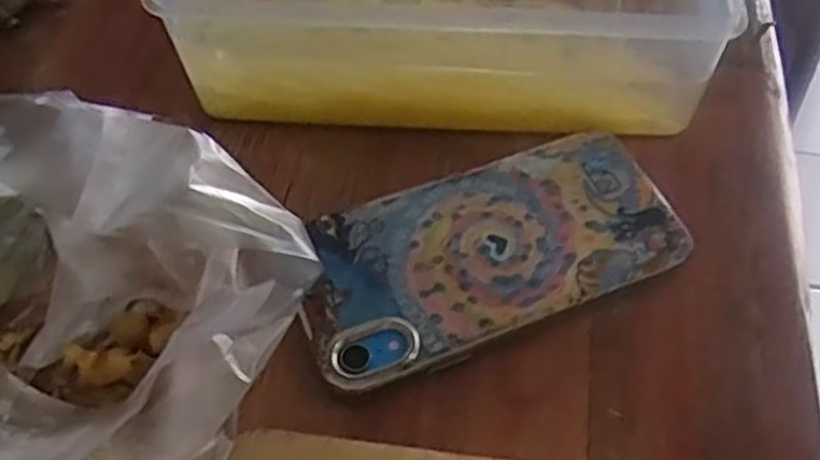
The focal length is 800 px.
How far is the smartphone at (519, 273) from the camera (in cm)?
31.2
